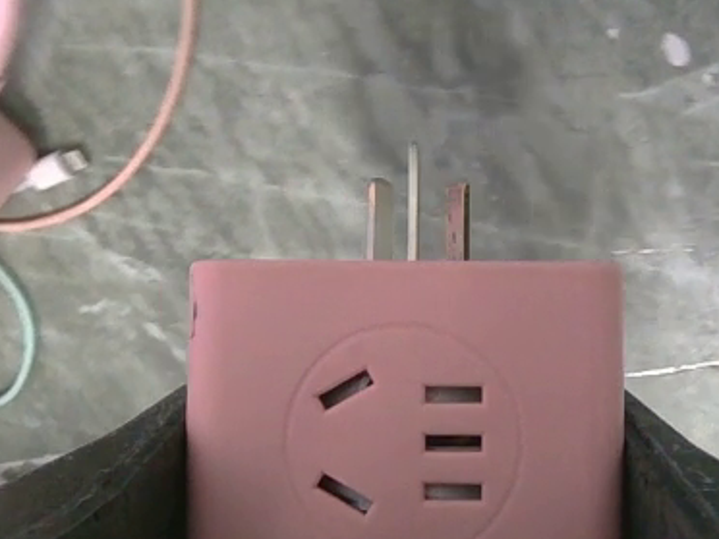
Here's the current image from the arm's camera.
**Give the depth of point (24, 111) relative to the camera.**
About 26.8cm.

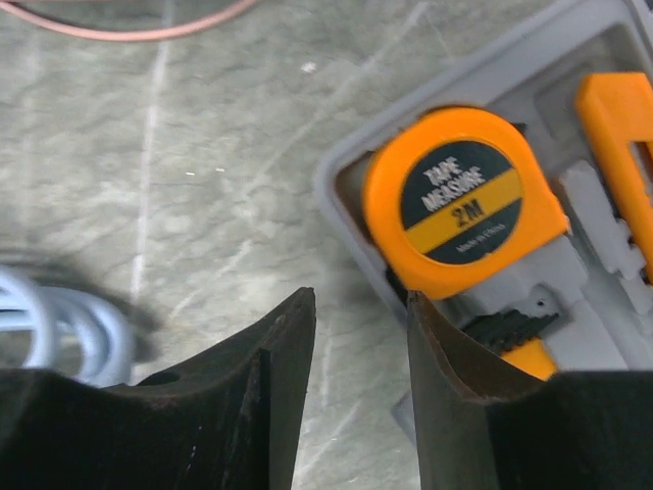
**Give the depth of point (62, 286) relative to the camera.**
About 17.6cm.

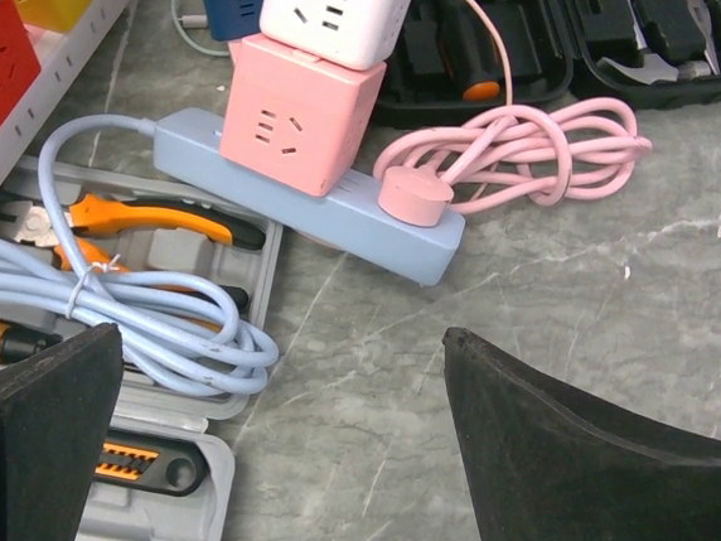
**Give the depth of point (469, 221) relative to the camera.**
About 34.9cm.

